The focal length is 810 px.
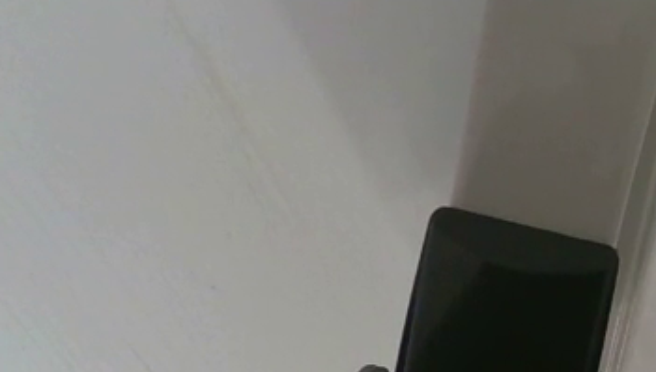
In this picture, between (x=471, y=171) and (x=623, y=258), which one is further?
(x=623, y=258)

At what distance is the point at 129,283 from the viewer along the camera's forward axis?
0.212 meters

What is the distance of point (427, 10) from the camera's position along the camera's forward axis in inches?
6.10

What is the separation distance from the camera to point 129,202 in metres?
0.203

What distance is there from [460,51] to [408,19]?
0.038 feet

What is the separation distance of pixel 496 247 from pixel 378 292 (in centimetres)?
7.3

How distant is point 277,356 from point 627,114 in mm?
117

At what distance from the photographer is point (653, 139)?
0.143 m

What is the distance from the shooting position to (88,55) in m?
0.193

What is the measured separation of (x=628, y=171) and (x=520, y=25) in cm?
2.6

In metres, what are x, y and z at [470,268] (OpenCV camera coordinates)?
(0.019, 0.011, 0.108)

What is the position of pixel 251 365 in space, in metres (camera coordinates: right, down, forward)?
(-0.019, 0.045, 0.205)

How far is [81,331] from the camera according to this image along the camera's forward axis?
0.226 meters

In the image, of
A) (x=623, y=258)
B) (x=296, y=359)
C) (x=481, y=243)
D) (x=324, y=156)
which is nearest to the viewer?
(x=481, y=243)

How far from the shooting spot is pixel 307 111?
17.4 cm

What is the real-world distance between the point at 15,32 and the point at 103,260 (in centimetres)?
5.5

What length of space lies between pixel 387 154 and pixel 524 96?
0.058 metres

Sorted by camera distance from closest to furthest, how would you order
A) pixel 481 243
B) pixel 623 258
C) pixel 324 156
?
pixel 481 243 < pixel 623 258 < pixel 324 156

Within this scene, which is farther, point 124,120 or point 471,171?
point 124,120

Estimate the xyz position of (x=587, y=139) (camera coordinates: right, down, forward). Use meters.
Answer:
(0.037, -0.007, 0.111)

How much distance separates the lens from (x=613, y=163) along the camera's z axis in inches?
4.35

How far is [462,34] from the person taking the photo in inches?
6.05

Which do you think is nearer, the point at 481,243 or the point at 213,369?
the point at 481,243
